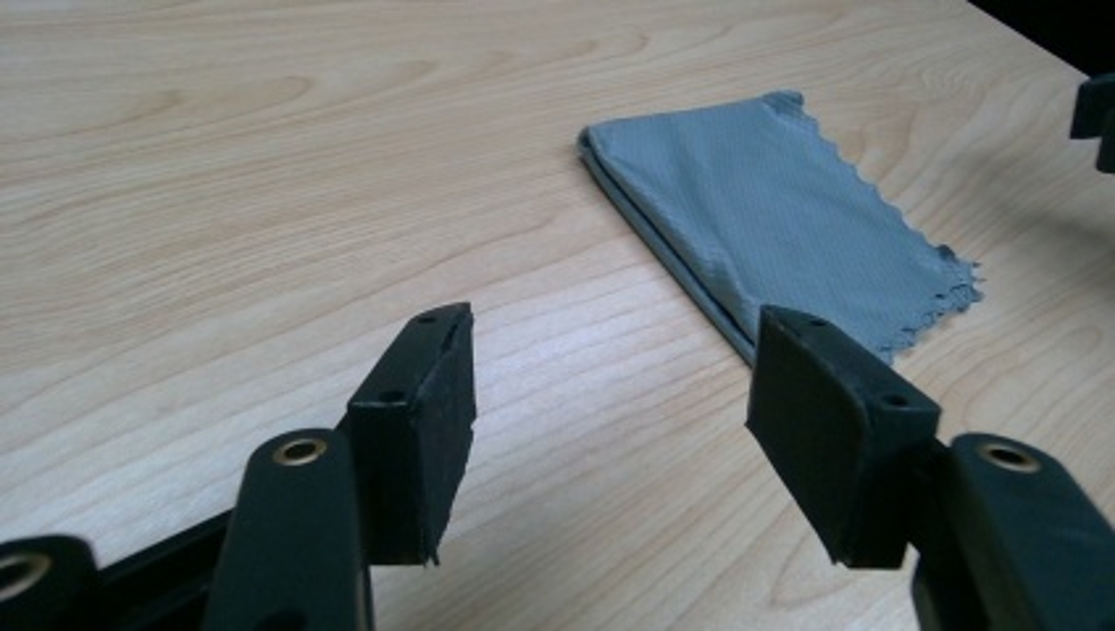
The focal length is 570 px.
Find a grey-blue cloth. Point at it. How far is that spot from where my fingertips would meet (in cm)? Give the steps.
Where the fingertips would meet: pixel (606, 353), depth ≈ 11.4 cm
Grey-blue cloth: pixel (769, 230), depth ≈ 21.8 cm
Ahead = object depth - fingertip depth = 21.8 - 11.4 = 10.4 cm
Right of the fingertips ≈ 7.1 cm
Down from the fingertips ≈ -4.0 cm
Straight-line distance = √(ahead² + right² + down²) = √(10.4² + 7.1² + (-4.0)²) = 13.2 cm
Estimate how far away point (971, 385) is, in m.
0.194
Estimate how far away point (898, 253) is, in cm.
22.4
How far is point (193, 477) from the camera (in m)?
0.122
